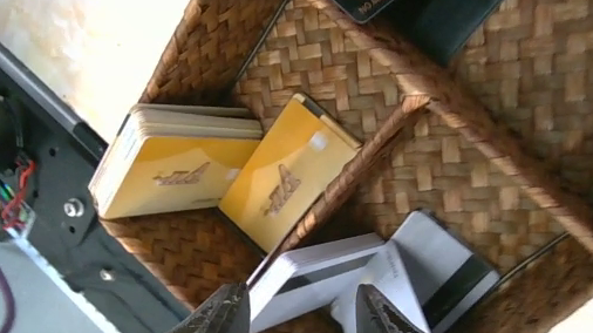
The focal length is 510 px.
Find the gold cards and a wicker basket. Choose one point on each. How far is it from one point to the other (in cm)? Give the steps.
Gold cards: pixel (178, 158), depth ≈ 25.2 cm
Wicker basket: pixel (377, 100), depth ≈ 26.5 cm
Gap in the image plane ≈ 10.6 cm
Depth gap = 26.5 − 25.2 = 1.3 cm
Distance = √(gap in the image plane² + depth gap²) = √(10.6² + 1.3²) = 10.7 cm
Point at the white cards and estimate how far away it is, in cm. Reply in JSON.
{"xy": [331, 270], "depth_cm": 25.0}
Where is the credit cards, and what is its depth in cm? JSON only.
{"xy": [290, 170], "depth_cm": 28.9}
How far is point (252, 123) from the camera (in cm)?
28.5
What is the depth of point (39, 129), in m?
0.356
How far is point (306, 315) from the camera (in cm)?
30.0
